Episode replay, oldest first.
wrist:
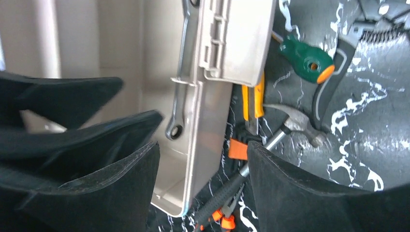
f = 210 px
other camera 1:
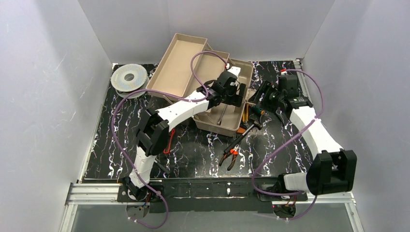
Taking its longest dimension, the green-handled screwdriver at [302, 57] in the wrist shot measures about 6.0 centimetres.
